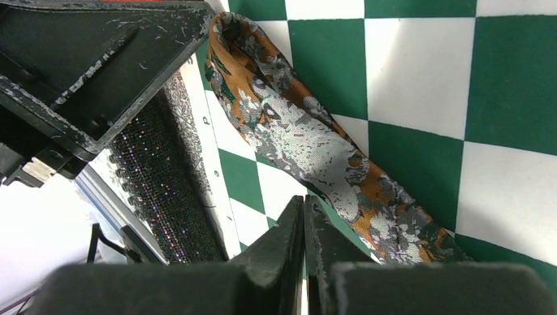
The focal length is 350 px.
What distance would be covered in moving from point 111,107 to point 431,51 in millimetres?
135

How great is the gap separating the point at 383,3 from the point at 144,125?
17.7 centimetres

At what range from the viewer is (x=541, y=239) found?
0.102 m

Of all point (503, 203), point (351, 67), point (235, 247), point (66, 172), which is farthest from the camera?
point (235, 247)

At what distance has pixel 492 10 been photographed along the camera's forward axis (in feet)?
0.294

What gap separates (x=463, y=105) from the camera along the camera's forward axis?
0.344 ft

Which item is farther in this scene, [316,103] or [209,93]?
[209,93]

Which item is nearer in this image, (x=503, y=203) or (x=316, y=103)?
(x=503, y=203)

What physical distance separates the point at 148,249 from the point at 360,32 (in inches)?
16.34

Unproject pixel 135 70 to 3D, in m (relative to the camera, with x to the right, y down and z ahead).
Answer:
(-0.064, -0.039, 0.162)

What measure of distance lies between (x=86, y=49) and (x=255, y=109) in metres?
0.078

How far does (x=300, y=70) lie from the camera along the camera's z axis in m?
0.149

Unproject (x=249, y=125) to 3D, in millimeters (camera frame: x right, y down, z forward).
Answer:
(-12, -13, 148)

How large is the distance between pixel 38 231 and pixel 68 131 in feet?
2.002

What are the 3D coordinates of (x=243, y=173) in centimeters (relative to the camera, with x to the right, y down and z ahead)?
(-2.1, 1.0, 21.6)

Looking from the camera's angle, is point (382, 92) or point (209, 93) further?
point (209, 93)

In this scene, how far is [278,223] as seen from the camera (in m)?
0.108

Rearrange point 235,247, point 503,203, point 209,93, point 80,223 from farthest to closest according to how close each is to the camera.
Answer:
point 80,223
point 235,247
point 209,93
point 503,203

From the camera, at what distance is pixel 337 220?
168 mm

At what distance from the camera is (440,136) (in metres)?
0.114

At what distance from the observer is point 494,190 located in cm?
10.8

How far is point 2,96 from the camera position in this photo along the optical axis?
0.455 ft

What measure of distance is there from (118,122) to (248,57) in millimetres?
63
